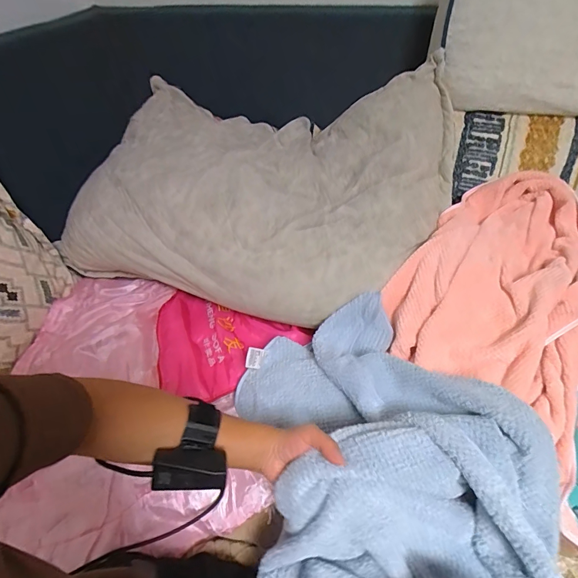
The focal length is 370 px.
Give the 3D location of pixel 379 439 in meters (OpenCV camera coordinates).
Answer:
(0.093, 0.156, 0.381)

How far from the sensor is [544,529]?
15.20 inches

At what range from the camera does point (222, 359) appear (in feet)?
2.10

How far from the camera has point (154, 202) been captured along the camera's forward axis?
2.218ft

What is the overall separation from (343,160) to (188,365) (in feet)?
1.48

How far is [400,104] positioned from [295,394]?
53.2 cm

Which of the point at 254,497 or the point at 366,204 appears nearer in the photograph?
the point at 254,497

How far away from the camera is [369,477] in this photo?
0.36 m

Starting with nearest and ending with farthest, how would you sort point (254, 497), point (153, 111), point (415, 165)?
point (254, 497) < point (415, 165) < point (153, 111)

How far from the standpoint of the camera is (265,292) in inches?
23.98

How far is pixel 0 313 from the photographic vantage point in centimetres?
64.1

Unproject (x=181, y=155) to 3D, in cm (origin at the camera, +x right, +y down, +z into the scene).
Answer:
(-20.5, -25.4, 70.0)

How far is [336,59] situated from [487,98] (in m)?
0.61

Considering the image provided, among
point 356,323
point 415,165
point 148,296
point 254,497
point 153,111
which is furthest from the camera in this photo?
point 153,111

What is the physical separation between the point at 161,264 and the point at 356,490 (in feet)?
1.60

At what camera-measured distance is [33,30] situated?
0.75m

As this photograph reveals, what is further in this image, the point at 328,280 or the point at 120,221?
the point at 120,221

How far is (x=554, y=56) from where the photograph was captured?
0.59 meters

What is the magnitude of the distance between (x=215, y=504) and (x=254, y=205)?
0.45 meters

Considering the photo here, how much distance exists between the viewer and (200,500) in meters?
0.51

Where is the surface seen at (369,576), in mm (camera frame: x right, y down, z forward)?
(84, 302, 387)

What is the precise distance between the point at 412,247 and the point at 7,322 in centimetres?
71.5
